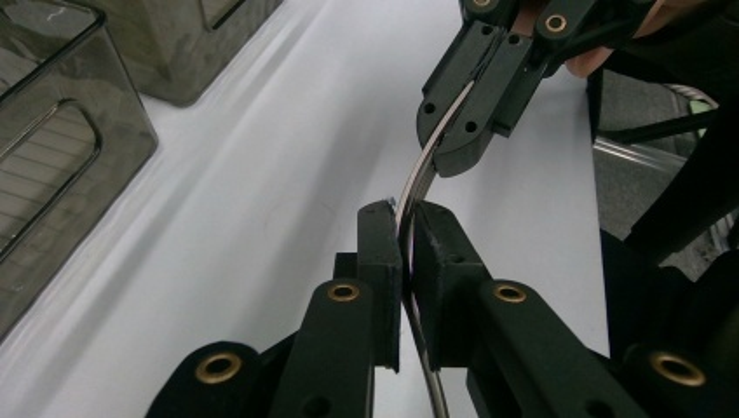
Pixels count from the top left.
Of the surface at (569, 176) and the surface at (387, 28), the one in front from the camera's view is the surface at (569, 176).
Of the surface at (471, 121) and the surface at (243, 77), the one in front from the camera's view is the surface at (471, 121).
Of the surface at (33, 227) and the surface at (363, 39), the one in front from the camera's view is the surface at (33, 227).
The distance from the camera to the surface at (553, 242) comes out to 0.22 meters.
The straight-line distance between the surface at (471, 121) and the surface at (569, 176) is 0.18 meters.
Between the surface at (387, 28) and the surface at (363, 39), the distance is 0.03 meters.
